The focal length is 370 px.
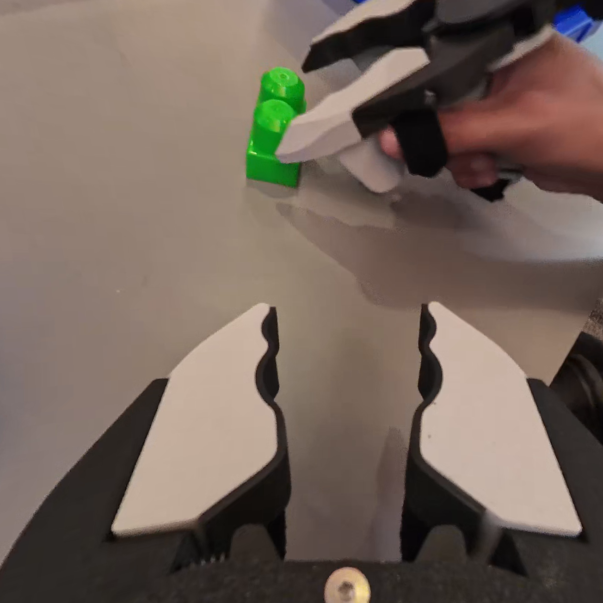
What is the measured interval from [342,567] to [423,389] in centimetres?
6.3

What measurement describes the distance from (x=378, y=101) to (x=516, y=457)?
0.536 feet

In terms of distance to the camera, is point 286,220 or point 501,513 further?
point 286,220

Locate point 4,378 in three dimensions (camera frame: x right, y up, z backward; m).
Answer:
(-0.122, -0.034, -0.174)

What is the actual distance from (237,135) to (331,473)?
8.81 inches

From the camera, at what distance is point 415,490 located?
6.9 cm

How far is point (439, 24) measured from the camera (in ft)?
0.572

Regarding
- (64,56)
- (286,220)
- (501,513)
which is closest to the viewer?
(501,513)

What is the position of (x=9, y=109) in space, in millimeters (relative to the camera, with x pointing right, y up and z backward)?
(-164, 108, -252)

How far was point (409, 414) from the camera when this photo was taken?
0.183 metres

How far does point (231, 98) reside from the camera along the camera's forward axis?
0.945 feet

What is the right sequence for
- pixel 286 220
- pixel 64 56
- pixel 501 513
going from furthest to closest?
pixel 64 56
pixel 286 220
pixel 501 513

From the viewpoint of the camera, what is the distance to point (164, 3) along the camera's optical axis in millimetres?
333

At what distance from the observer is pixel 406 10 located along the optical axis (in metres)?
0.204

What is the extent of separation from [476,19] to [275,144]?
11.7 cm

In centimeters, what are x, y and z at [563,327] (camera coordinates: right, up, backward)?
(17.4, -1.7, -22.3)

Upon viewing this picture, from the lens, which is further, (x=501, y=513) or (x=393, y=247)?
(x=393, y=247)

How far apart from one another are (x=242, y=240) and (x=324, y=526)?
0.156m

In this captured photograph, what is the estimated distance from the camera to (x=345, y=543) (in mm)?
151

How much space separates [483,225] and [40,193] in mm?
270

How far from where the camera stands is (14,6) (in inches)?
11.83

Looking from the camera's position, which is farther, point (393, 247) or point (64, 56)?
point (64, 56)

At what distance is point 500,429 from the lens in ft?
0.229
